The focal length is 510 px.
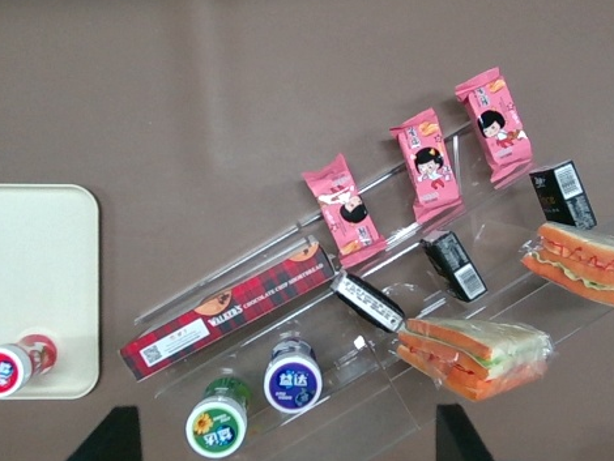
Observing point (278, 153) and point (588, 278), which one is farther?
point (278, 153)

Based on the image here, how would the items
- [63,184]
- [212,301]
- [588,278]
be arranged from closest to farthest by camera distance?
[588,278], [212,301], [63,184]

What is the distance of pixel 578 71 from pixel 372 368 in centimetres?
46.8

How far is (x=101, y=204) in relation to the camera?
24.99 inches

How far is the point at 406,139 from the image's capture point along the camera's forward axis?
57.5cm

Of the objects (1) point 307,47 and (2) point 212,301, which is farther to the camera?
(1) point 307,47

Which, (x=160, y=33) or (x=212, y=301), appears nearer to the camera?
(x=212, y=301)

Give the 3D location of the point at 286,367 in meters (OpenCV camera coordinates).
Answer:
(-0.019, 0.129, 0.471)

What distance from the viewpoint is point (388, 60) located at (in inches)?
25.19

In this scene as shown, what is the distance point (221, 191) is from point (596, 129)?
0.493m

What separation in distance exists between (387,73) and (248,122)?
0.611 ft

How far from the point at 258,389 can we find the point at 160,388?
0.126 metres

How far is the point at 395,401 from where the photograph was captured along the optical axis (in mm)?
626

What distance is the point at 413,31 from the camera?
2.101ft

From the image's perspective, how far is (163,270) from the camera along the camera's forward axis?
636 millimetres

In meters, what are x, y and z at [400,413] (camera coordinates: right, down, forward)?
(0.118, 0.230, 0.625)

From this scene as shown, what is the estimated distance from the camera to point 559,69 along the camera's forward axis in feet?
2.109

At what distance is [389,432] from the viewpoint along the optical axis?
2.055 feet

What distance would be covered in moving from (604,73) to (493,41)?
0.154 meters

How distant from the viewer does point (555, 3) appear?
0.643 metres

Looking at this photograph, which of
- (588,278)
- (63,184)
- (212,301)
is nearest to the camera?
(588,278)

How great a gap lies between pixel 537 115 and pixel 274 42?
35.1cm

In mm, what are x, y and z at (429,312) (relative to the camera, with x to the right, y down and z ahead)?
(154, 104, 628)
